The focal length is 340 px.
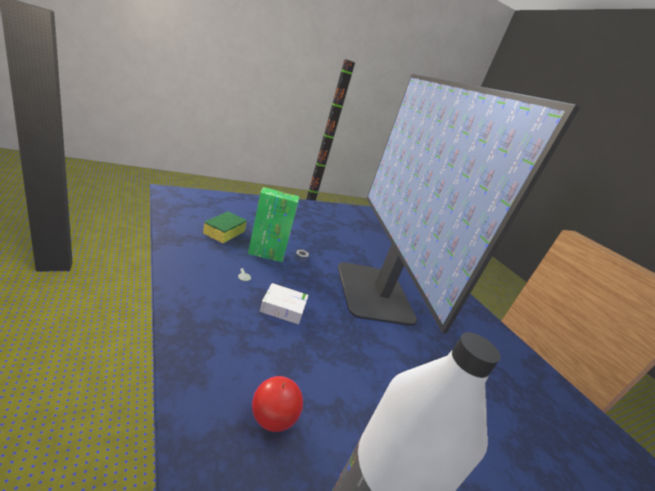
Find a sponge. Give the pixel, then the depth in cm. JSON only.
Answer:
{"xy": [224, 227], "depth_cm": 86.5}

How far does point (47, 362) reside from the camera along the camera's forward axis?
1429 millimetres

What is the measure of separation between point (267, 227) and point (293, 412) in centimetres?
46.2

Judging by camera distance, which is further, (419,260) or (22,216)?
(22,216)

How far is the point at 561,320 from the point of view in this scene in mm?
1657

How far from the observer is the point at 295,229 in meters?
1.051

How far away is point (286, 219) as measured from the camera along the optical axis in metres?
0.812

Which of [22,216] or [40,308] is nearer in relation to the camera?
[40,308]

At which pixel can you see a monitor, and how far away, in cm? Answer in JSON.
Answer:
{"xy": [450, 192], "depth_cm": 60.4}

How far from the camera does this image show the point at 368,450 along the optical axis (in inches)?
11.92

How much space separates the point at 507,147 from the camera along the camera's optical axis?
0.486 m

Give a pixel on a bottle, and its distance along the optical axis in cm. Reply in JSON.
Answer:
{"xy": [426, 425], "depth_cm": 25.7}

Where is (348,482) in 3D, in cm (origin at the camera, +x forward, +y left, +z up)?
(32.9, -2.0, -22.8)

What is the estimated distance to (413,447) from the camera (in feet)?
0.846

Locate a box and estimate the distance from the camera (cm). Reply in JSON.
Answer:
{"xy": [273, 224], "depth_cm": 81.7}

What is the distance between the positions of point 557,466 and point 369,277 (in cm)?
51.4

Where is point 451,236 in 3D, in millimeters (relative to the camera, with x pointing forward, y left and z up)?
(577, -209, 16)

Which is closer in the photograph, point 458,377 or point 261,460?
point 458,377

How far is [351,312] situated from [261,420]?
34.6 centimetres

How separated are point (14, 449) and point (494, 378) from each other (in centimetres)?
151.3

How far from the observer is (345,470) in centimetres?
34.6
